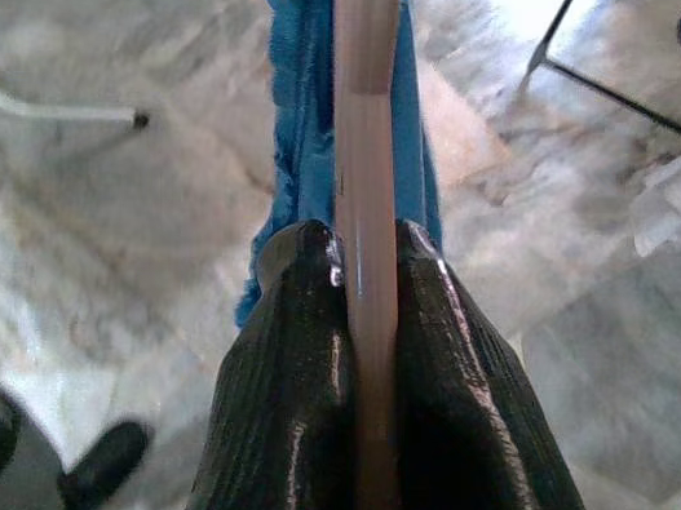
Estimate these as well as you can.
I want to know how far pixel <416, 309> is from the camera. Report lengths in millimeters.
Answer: Pixel <416, 309> sits about 65 mm away.
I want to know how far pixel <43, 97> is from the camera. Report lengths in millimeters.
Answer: Pixel <43, 97> sits about 1062 mm away.
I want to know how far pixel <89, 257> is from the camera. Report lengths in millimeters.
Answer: Pixel <89, 257> sits about 898 mm away.
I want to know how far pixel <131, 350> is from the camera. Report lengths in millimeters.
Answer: Pixel <131, 350> sits about 825 mm away.
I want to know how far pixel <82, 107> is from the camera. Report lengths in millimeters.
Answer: Pixel <82, 107> sits about 1053 mm away.
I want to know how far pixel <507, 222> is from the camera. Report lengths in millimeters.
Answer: Pixel <507, 222> sits about 973 mm away.
